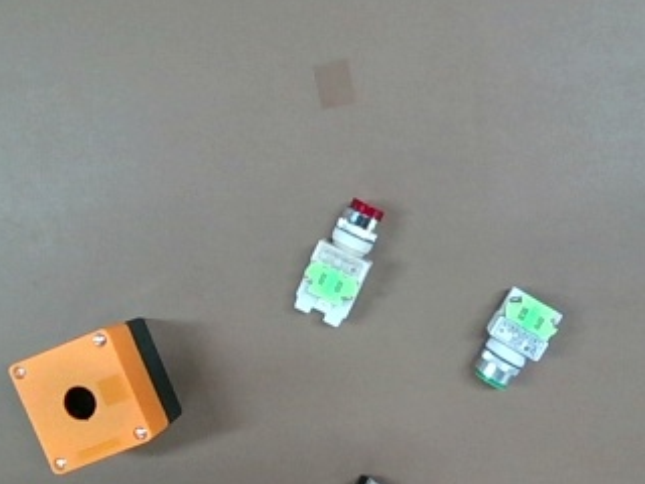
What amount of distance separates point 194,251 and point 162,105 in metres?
0.10

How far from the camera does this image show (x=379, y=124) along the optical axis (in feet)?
1.73

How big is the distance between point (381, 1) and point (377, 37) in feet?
0.08

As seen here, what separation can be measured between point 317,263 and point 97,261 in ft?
0.53

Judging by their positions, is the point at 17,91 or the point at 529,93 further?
the point at 17,91

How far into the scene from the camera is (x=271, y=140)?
538 mm

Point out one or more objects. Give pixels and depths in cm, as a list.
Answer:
- tiny red-capped push button [339, 267]: 50.7 cm

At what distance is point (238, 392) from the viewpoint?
549 millimetres

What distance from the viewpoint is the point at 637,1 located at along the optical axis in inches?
19.72

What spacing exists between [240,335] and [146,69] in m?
0.19

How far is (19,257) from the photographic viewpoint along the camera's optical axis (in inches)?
22.30

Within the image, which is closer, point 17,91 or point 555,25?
point 555,25

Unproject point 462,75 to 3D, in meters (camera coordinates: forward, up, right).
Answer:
(0.518, 0.109, 0.093)

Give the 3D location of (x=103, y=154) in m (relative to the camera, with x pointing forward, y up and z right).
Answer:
(0.555, 0.059, -0.149)

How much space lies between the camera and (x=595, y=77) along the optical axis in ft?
1.66

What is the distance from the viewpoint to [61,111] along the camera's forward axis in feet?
1.83

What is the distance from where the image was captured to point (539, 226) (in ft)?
1.69
